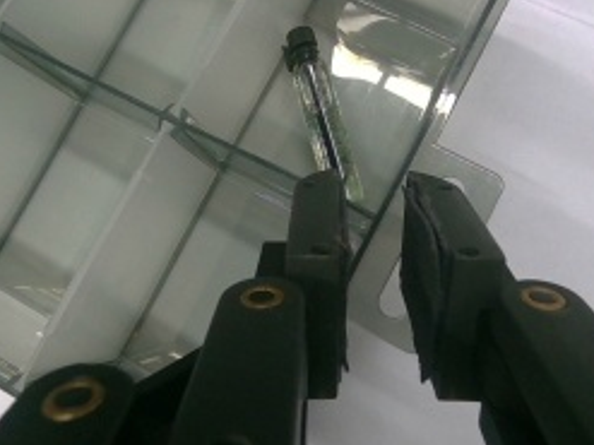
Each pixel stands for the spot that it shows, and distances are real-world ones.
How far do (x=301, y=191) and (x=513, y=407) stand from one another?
0.160ft

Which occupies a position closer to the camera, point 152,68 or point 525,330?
point 525,330

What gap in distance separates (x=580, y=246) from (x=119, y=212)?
0.383 feet

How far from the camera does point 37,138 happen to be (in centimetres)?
14.9

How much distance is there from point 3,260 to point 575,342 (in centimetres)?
15.1

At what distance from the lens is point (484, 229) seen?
0.08m

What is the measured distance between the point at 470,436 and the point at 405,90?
9.5 centimetres

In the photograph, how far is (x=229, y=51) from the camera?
0.390ft

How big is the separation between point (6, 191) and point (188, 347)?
2.61 inches

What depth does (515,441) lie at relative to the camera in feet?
0.21

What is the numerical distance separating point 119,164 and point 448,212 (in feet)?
0.34

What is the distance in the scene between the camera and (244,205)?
148 mm

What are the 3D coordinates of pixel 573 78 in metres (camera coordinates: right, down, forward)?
(0.079, -0.041, 0.142)

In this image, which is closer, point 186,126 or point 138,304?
point 186,126

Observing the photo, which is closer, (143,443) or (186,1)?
(143,443)

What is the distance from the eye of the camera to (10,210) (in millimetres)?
155

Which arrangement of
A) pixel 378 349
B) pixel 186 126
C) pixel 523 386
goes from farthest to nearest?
pixel 378 349, pixel 186 126, pixel 523 386

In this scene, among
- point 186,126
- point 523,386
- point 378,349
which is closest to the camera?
point 523,386

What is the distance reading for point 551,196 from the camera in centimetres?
13.9

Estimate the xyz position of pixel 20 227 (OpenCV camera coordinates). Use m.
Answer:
(-0.080, 0.001, 0.156)

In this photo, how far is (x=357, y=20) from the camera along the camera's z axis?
0.495ft

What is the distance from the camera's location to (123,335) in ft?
0.48

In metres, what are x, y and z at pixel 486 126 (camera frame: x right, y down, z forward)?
(0.054, -0.027, 0.144)
